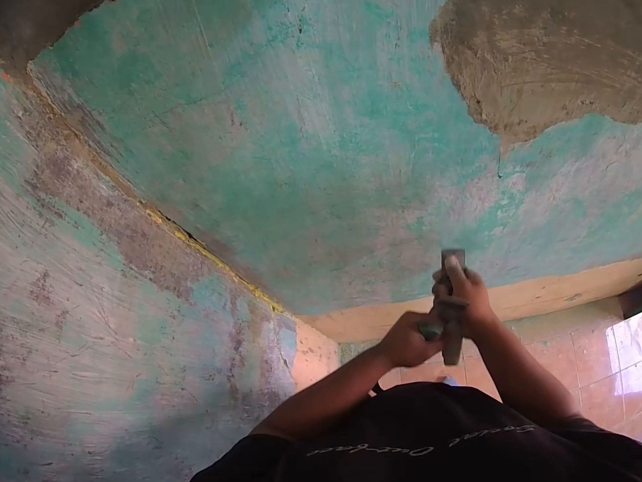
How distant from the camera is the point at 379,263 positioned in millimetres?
569

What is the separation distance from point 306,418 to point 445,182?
354mm

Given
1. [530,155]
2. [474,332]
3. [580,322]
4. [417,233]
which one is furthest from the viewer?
[580,322]

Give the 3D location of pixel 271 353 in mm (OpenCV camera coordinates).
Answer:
(-127, 271, 696)

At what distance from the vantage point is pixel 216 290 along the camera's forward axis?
521 millimetres

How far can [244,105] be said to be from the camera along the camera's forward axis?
0.843ft

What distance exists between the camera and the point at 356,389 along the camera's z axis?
0.363m

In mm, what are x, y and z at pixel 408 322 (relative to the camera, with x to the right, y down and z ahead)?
(123, 117, 408)

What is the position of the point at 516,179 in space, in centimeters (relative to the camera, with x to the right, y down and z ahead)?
(25.4, -8.5, 33.1)

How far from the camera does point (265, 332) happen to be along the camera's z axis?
68.9 cm

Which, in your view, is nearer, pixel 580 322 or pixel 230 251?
pixel 230 251

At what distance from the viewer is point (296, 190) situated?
1.217 ft

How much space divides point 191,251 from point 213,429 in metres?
0.304

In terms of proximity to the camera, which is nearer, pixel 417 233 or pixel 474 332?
pixel 474 332

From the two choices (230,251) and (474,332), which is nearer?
(474,332)

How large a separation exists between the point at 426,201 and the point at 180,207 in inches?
13.44

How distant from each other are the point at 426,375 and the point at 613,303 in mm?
1104

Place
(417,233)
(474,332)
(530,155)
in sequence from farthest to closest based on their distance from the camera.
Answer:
1. (417,233)
2. (474,332)
3. (530,155)

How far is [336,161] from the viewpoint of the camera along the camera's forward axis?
1.067 feet

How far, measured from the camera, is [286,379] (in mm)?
748

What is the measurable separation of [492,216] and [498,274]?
0.290 meters

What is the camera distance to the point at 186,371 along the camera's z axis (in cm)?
40.3

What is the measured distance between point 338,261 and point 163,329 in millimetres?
329
